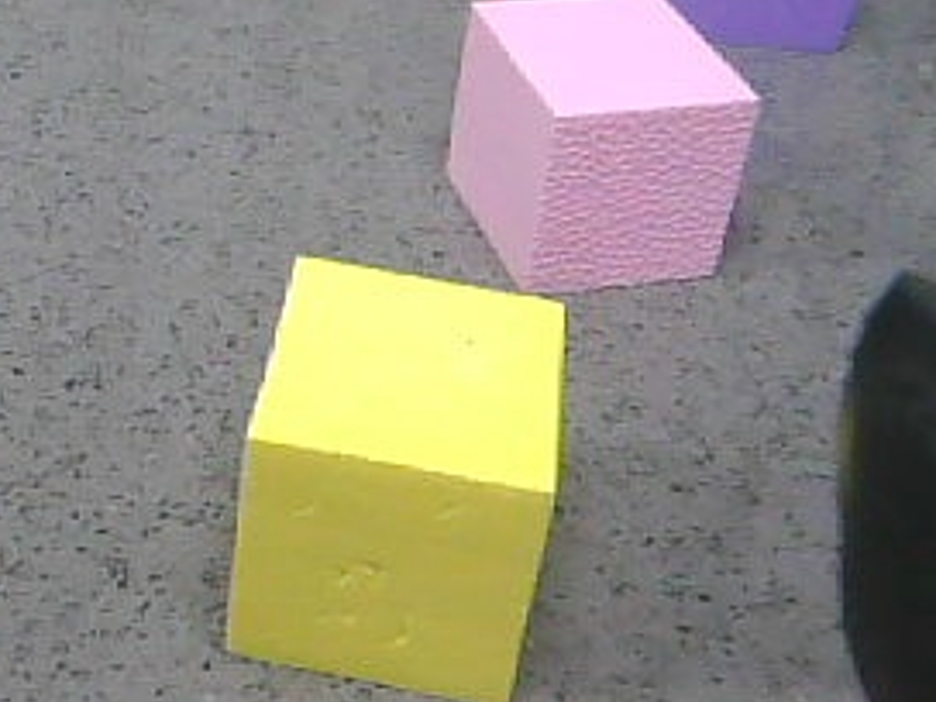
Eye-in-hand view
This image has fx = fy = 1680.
1. If you nudge a selection box from the yellow cube at [404, 431] to the pink cube at [603, 122] on this image using arrow keys, do you press left or right?
Right
2. If the yellow cube at [404, 431] is nudged a bit to the right in the camera view, does the horizontal gap between it and the pink cube at [603, 122] shrink?
Yes
